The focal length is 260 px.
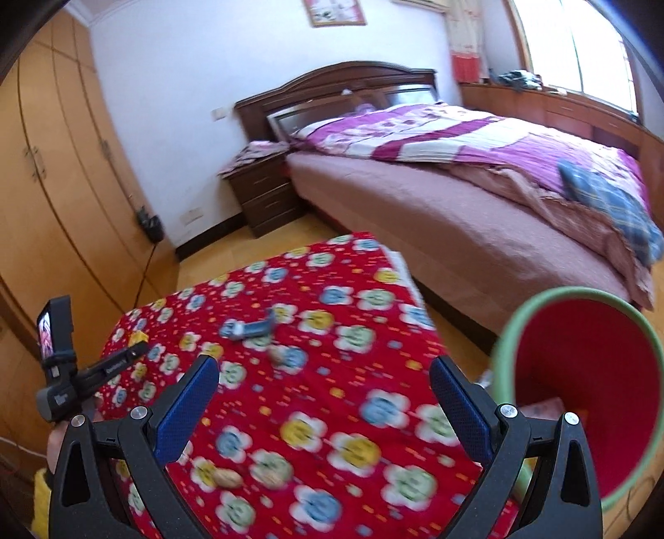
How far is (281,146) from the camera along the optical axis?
158.2 cm

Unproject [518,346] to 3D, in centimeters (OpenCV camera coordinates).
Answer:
(16.7, 5.5, 17.2)

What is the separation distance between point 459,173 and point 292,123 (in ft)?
4.649

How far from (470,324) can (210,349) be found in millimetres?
738

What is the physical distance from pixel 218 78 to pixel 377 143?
53.10 inches

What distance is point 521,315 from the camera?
7.35 inches

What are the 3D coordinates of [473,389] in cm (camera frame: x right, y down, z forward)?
(5.4, 3.8, 7.7)

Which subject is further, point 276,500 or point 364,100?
point 364,100

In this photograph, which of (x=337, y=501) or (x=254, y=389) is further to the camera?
(x=254, y=389)

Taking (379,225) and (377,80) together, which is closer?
(379,225)

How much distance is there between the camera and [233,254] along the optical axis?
1.691m

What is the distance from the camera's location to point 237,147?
167.0 cm

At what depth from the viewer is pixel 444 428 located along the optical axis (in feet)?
0.526

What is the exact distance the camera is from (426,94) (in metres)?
1.949

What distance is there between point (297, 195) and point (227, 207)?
23.82 inches

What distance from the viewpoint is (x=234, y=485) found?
15.9cm

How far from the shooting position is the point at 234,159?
1.640 m

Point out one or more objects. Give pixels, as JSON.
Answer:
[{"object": "bin", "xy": [581, 386]}]
